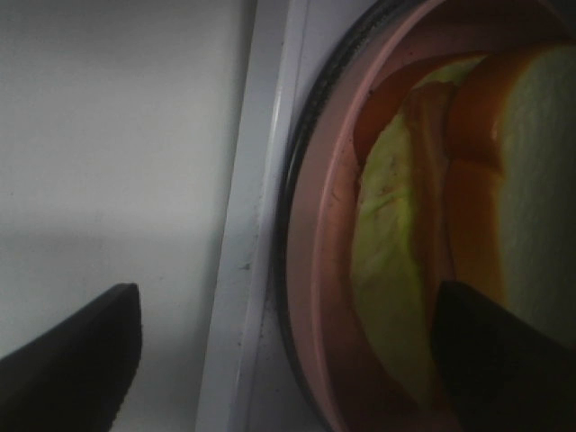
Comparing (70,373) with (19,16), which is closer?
(70,373)

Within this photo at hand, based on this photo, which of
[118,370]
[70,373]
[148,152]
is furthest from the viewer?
[148,152]

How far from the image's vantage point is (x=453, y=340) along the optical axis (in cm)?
11.0

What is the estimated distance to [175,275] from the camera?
20.2 cm

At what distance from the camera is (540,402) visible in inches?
3.02

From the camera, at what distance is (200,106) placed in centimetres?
19.9

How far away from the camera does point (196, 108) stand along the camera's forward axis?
19.8 centimetres

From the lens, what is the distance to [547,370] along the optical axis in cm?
7.7

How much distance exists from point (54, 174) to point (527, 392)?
0.17 m

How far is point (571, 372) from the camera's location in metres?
0.08

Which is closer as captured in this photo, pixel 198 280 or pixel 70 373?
pixel 70 373

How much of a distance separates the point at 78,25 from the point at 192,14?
0.05 meters

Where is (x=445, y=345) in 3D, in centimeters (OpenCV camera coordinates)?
(4.0, 3.7, 11.4)

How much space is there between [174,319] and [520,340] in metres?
0.15

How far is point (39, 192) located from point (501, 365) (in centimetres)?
16.2

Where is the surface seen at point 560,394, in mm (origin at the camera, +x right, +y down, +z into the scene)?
(43, 31, 71)

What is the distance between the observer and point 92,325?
9.2 centimetres

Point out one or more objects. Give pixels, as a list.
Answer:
- sandwich [386,243]
